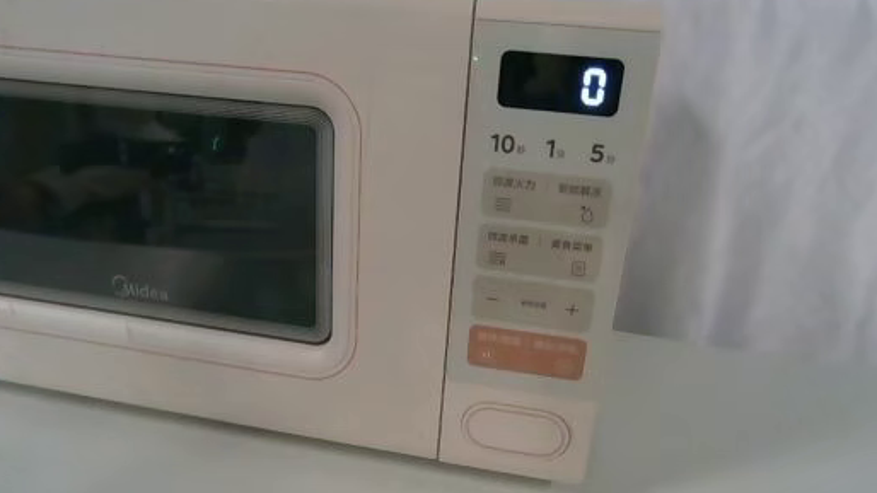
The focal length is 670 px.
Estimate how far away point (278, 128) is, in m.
0.326
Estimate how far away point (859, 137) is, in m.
0.566
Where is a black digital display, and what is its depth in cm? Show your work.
Position in the image: (538, 81)
Endpoints: (500, 78), (621, 88)
Size in the image = √((621 − 500)² + (88 − 78)²) = 121 px
Physical size ≈ 5.2 cm
Distance = focal length × physical size ÷ size in the image = 670 × 5.2 ÷ 121 = 28.8 cm
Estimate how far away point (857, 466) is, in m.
0.425
